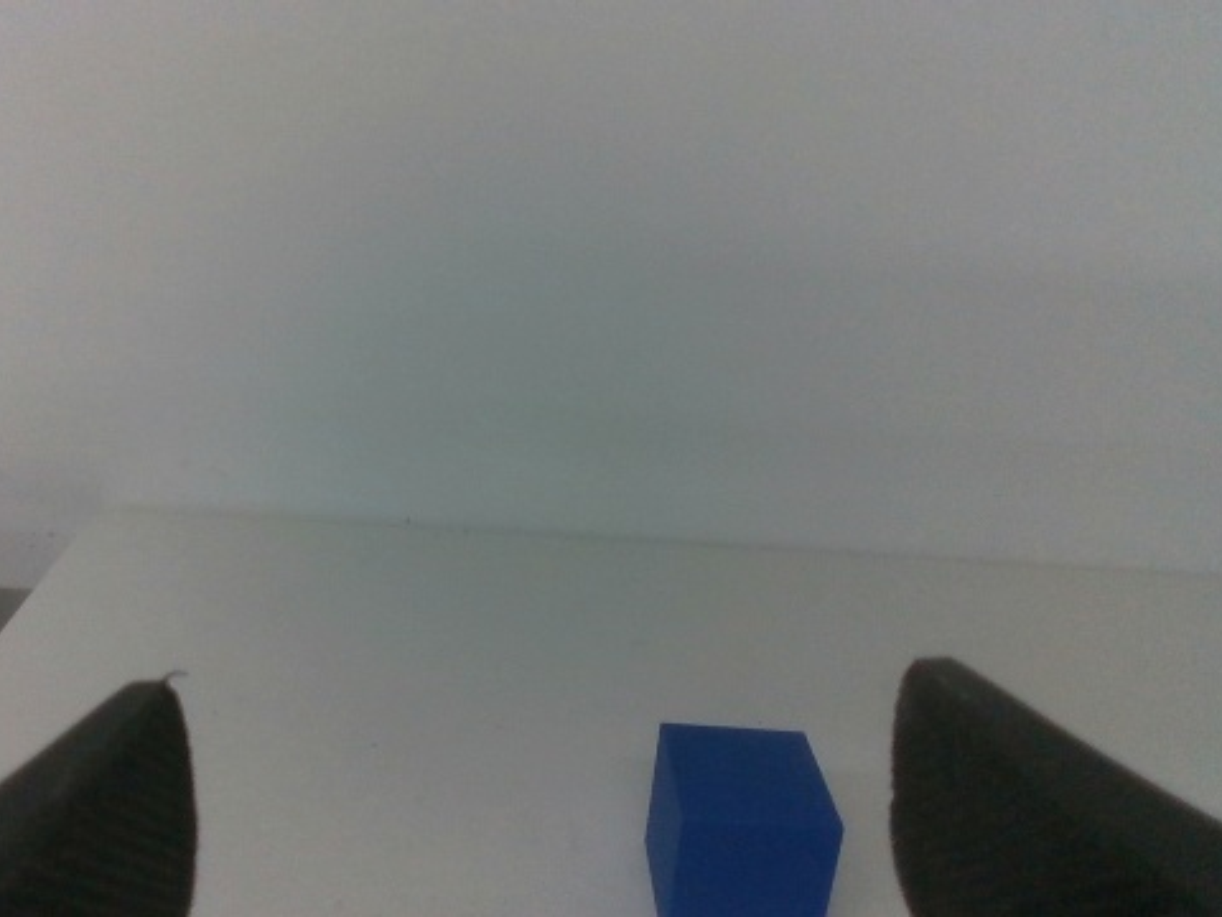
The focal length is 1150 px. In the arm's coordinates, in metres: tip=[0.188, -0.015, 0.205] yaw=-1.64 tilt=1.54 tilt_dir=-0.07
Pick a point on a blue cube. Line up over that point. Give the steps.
Blue cube: pixel (744, 816)
Where the gripper would land: below the picture
Gap right in the picture: about 0.086 m
Gap up in the picture: about 0.184 m
Picture right, in the arm's axes = (cos(yaw), sin(yaw)) = (cos(-1.64), sin(-1.64)) = (-0.069, -0.998)
Picture up, in the arm's axes = (-sin(yaw), cos(yaw)) = (0.998, -0.069)
Move = gap right * picture right + gap up * picture up = 0.086 * (-0.069, -0.998) + 0.184 * (0.998, -0.069) = (0.178, -0.099) m
New position = tip + move = (0.188, -0.015) + (0.178, -0.099) = (0.366, -0.114) m
Length of the move = sqrt(0.178^2 + (-0.099)^2) = 0.204 m
Lined up to begin with (within 0.02 m)? 0.204 >= 0.02, so no
